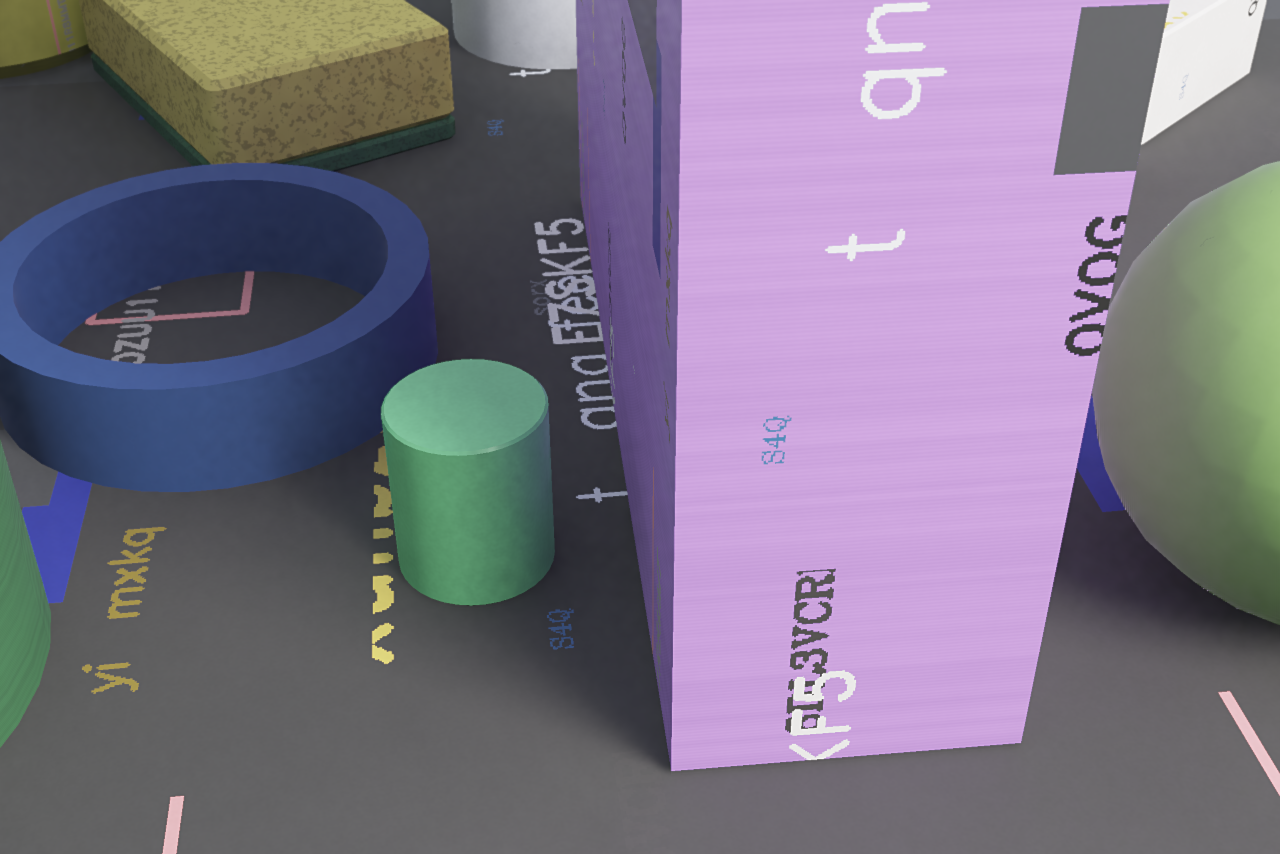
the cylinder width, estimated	27 millimeters.
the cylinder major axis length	43 millimeters.
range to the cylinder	261 millimeters.
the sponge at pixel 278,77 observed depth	391 millimeters.
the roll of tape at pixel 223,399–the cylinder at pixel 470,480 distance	61 millimeters.
